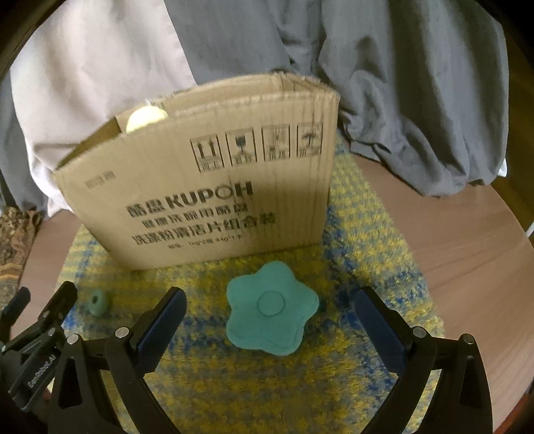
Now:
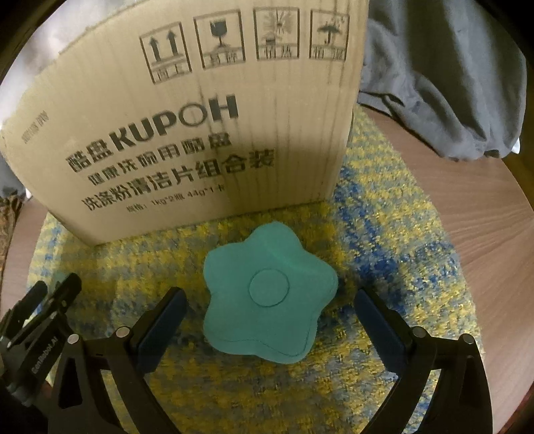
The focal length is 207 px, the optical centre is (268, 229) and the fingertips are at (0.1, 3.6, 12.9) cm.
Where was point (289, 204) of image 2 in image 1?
[287, 247]
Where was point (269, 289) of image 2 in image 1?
[271, 304]
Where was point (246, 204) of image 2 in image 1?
[257, 247]
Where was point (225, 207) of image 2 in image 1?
[241, 249]
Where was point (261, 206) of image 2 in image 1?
[267, 249]
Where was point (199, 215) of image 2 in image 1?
[222, 254]
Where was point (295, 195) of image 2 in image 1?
[292, 241]
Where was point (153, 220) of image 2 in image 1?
[187, 256]
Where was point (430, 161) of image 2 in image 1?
[413, 200]
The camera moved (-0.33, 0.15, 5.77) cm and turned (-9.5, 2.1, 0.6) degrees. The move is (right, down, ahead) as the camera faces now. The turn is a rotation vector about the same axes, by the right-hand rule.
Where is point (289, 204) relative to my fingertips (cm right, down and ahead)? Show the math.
Same point in image 1: (287, 247)
Lens distortion: too large to triangulate
Depth by eye ≈ 15.0 cm
Right of the camera = (x − centre x) × depth ÷ focal length = (289 − 268) × 15.0 ÷ 207 = 1.5 cm
Down from the camera = (y − centre y) × depth ÷ focal length = (204 − 229) × 15.0 ÷ 207 = -1.8 cm
From the fingertips = (right, down, depth) − fingertips = (1.5, -1.8, 15.0) − (0.1, 3.6, 12.9) = (1.4, -5.4, 2.1) cm
Would the fingertips close on that exact spot? no
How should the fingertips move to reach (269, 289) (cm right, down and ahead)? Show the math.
Same point in image 1: (271, 304)
Lens distortion: too large to triangulate
Depth by eye ≈ 10.2 cm
Right of the camera = (x − centre x) × depth ÷ focal length = (269 − 268) × 10.2 ÷ 207 = 0.0 cm
Down from the camera = (y − centre y) × depth ÷ focal length = (289 − 229) × 10.2 ÷ 207 = 3.0 cm
From the fingertips = (right, down, depth) − fingertips = (0.0, 3.0, 10.2) − (0.1, 3.6, 12.9) = (-0.1, -0.6, -2.7) cm
Would the fingertips close on that exact spot? maybe
